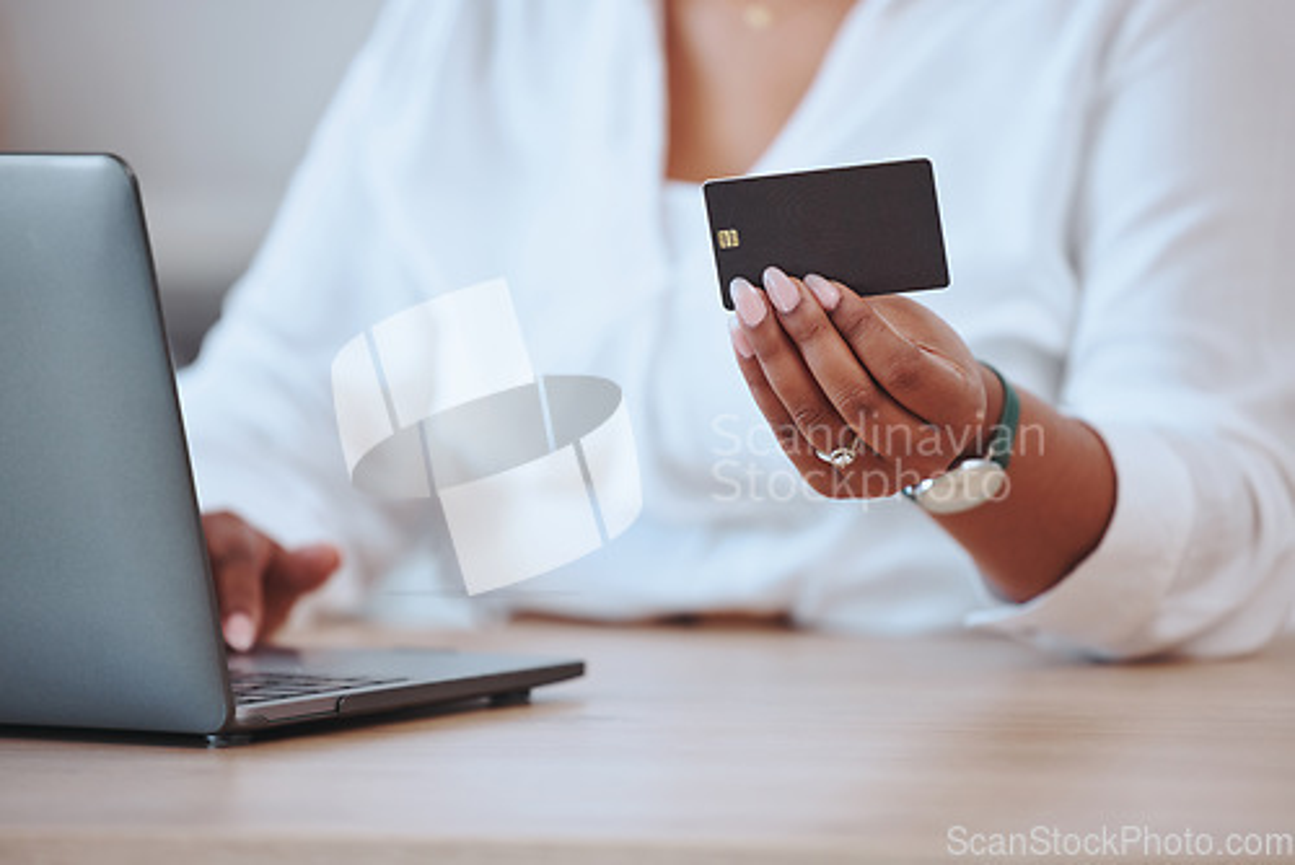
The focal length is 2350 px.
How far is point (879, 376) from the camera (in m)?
0.857
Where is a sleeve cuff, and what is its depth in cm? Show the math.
Position in the image: (1117, 560)
Edge pixels: (1063, 648), (1174, 454)
Apparent span = sqrt((1174 - 1063)^2 + (648 - 454)^2) = 224 px
True span ≈ 9.9 cm
Depth = focal length * true span / apparent span = 2350 * 9.9 / 224 = 103.9 cm
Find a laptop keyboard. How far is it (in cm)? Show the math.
Position in the image: (296, 685)
Edge pixels: (231, 687), (405, 679)
Apparent span = sqrt((405 - 231)^2 + (687 - 679)^2) = 174 px
True span ≈ 6.6 cm
Depth = focal length * true span / apparent span = 2350 * 6.6 / 174 = 89.1 cm
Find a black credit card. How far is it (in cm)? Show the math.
Position in the image: (832, 226)
Edge pixels: (710, 224), (941, 231)
Apparent span = sqrt((941 - 710)^2 + (231 - 224)^2) = 231 px
True span ≈ 8.2 cm
Depth = focal length * true span / apparent span = 2350 * 8.2 / 231 = 83.4 cm
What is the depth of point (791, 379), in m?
0.861
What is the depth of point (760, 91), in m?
1.255
